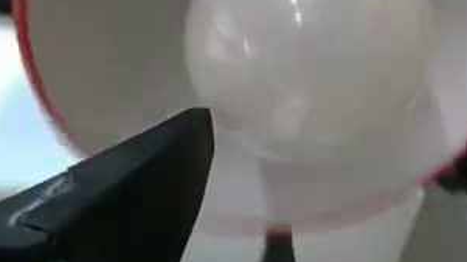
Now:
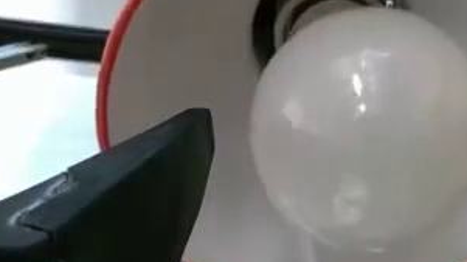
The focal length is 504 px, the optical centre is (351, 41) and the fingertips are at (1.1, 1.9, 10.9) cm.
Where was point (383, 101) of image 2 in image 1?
[321, 9]
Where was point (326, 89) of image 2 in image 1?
out of view
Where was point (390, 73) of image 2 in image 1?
out of view
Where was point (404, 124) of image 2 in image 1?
[342, 33]
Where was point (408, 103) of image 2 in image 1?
[347, 11]
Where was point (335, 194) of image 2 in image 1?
[275, 108]
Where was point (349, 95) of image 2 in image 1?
[285, 4]
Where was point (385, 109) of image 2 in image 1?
[323, 17]
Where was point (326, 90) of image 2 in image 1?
[261, 0]
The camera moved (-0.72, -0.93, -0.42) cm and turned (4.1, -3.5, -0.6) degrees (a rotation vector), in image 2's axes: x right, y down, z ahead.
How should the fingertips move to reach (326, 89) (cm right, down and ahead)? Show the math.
In image 1: out of view, so can't triangulate
Estimated depth ≈ 12.4 cm
Right of the camera = (x − centre x) × depth ÷ focal length = (326 − 351) × 12.4 ÷ 504 = -0.6 cm
Down from the camera = (y − centre y) × depth ÷ focal length = (89 − 41) × 12.4 ÷ 504 = 1.2 cm
From the fingertips = (right, down, depth) − fingertips = (-0.6, 1.2, 12.4) − (1.1, 1.9, 10.9) = (-1.7, -0.7, 1.5) cm
Would closing now pinch that exact spot? no
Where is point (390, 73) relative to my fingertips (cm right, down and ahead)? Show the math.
In image 1: out of view, so can't triangulate
Estimated depth ≈ 12.4 cm
Right of the camera = (x − centre x) × depth ÷ focal length = (390 − 351) × 12.4 ÷ 504 = 1.0 cm
Down from the camera = (y − centre y) × depth ÷ focal length = (73 − 41) × 12.4 ÷ 504 = 0.8 cm
From the fingertips = (right, down, depth) − fingertips = (1.0, 0.8, 12.4) − (1.1, 1.9, 10.9) = (-0.1, -1.1, 1.5) cm
Would closing now pinch that exact spot? no
